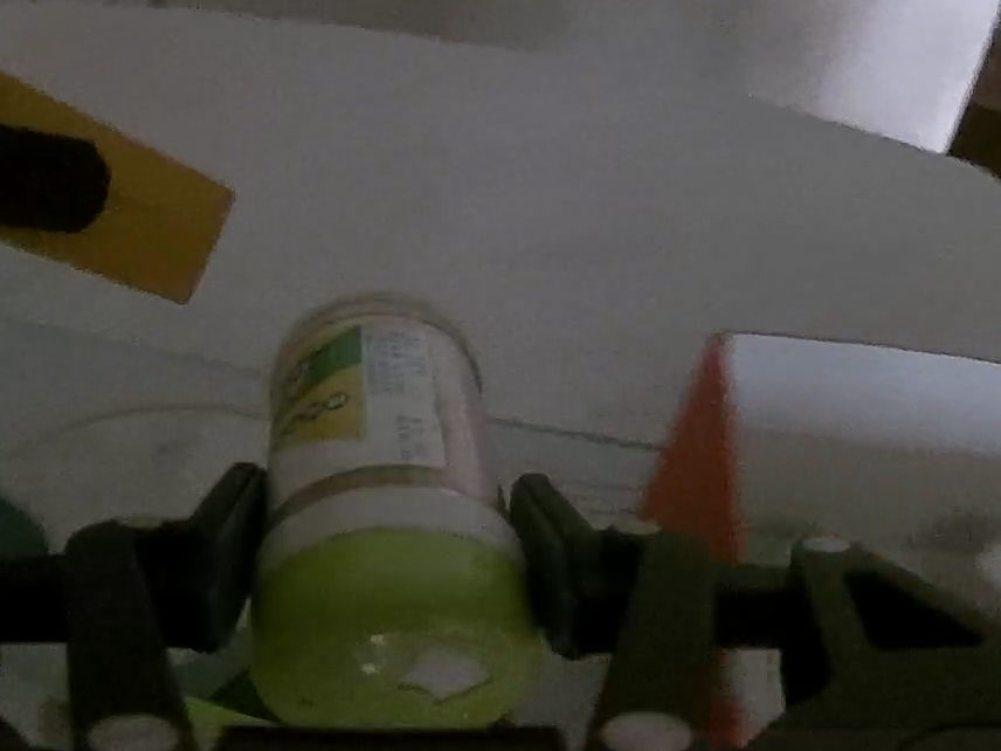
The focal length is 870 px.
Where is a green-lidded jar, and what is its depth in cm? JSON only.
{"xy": [388, 576], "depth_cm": 10.6}
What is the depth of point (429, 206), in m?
0.449
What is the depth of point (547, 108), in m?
0.514
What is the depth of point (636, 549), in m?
0.100
